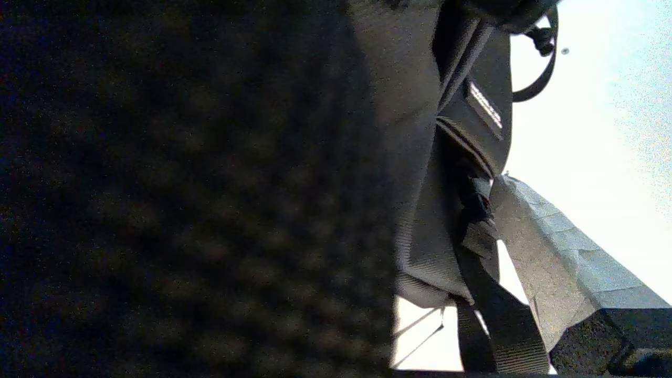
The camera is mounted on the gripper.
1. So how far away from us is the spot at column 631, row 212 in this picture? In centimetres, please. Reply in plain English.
Relative to the camera, the spot at column 631, row 212 sits at a depth of 43.4cm.
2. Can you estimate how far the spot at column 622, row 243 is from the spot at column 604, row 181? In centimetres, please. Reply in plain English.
Measured point to point, the spot at column 604, row 181 and the spot at column 622, row 243 are 8.3cm apart.
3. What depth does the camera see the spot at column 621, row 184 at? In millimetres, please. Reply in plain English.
Along the camera's viewing axis, the spot at column 621, row 184 is 444mm out.
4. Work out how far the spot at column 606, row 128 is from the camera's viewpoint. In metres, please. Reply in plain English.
The spot at column 606, row 128 is at a depth of 0.461m.
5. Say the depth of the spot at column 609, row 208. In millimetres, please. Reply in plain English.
The z-distance from the camera to the spot at column 609, row 208 is 448mm.
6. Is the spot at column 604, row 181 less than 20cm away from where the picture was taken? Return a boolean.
false
